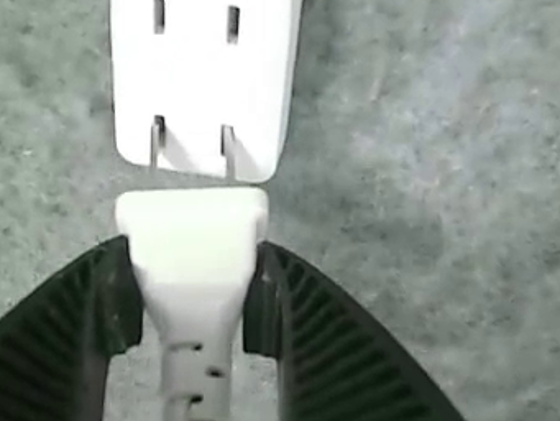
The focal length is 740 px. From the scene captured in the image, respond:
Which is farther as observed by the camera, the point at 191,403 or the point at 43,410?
the point at 191,403

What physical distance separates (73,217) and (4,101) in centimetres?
2.8

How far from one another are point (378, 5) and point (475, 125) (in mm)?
27

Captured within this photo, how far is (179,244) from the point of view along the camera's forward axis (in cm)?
12.1

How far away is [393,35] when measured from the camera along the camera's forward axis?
0.12m

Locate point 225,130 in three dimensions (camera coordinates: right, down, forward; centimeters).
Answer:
(-0.9, -1.3, 12.4)

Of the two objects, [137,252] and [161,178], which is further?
[161,178]

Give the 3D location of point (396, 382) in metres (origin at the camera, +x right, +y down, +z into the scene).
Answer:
(0.015, 0.022, 0.097)

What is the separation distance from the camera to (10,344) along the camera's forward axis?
0.10 metres

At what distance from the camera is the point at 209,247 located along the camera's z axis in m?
0.12

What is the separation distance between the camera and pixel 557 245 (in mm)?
138

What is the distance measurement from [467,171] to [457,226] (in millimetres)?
12

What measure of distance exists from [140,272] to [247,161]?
0.03 meters

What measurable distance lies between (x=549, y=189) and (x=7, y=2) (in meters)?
0.10

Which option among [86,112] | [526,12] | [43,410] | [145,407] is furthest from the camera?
[145,407]

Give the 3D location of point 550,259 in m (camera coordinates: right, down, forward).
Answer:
(0.050, 0.009, 0.140)

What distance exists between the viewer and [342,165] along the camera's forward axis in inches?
5.34

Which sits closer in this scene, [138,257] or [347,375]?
[347,375]

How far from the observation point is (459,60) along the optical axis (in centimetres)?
12.1

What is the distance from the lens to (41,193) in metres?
0.15

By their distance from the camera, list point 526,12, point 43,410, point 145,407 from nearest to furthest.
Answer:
point 43,410
point 526,12
point 145,407

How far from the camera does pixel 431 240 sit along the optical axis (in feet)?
0.47
